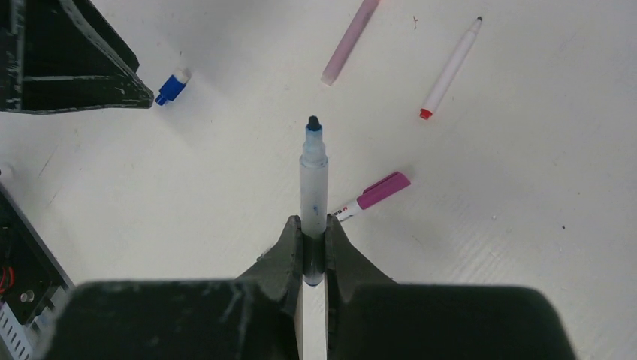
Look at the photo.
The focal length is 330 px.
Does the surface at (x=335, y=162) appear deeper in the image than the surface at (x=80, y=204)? Nope.
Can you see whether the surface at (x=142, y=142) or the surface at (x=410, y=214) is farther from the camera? surface at (x=142, y=142)
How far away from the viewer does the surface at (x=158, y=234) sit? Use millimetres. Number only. 320
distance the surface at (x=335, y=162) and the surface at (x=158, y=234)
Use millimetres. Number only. 193
